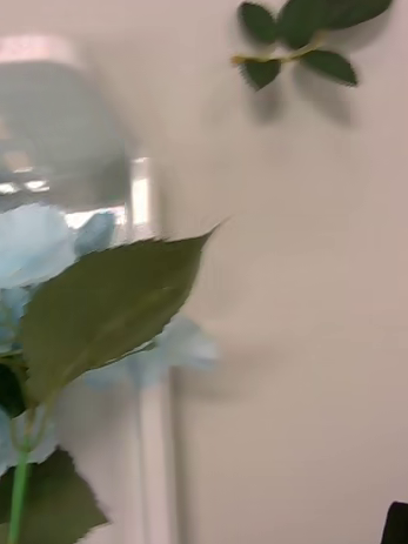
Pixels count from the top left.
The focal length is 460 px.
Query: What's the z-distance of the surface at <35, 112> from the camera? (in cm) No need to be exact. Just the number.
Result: 26
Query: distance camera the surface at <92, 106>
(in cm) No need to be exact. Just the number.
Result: 26
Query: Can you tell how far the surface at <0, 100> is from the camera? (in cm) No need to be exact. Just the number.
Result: 25
